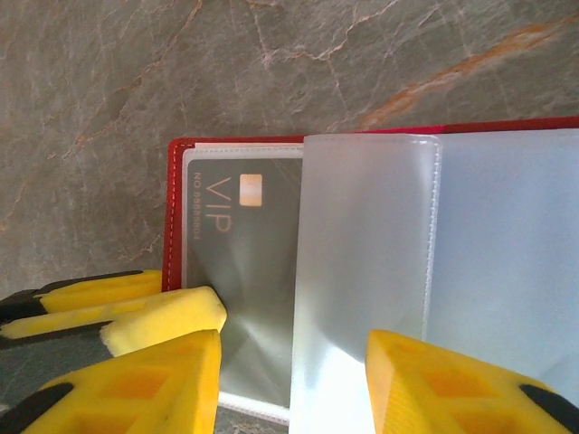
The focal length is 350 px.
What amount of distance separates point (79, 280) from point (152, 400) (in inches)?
4.63

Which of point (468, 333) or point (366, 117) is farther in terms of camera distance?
point (366, 117)

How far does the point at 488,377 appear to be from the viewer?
6.7 centimetres

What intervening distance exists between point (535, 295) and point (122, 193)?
0.189 meters

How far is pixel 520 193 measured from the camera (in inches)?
3.17

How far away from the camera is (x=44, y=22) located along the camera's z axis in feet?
0.811

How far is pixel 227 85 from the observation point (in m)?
0.147

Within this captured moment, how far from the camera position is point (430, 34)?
0.330 ft

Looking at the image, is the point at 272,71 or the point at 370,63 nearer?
the point at 370,63

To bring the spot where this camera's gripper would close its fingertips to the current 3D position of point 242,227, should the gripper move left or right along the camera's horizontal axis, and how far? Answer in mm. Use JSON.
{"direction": "left", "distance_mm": 18}

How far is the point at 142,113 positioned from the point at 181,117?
0.032m

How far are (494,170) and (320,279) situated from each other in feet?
0.170

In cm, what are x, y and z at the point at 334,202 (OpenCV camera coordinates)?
(1.1, -0.3, 9.7)

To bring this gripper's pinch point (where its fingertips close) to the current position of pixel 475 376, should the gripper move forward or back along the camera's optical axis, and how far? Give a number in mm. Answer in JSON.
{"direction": "back", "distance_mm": 25}

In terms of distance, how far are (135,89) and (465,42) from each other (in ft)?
0.521

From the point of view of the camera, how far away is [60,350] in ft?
0.308

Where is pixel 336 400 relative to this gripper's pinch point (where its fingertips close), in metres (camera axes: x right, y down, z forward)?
(0.012, 0.016, 0.004)

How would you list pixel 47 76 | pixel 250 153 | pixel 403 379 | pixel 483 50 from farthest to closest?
pixel 47 76
pixel 250 153
pixel 483 50
pixel 403 379

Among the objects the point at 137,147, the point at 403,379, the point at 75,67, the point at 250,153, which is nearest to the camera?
the point at 403,379

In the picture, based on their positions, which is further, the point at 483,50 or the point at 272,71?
the point at 272,71

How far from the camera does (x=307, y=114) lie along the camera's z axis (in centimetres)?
12.5

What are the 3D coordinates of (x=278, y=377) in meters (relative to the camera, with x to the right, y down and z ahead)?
(-0.005, 0.052, 0.112)

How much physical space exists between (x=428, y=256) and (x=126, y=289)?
4.57 inches

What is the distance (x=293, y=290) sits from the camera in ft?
0.372

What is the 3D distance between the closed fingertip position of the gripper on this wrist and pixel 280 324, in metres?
0.022

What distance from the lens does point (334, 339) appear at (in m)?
0.098

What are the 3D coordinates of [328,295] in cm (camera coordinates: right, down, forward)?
(1.0, 2.2, 9.8)
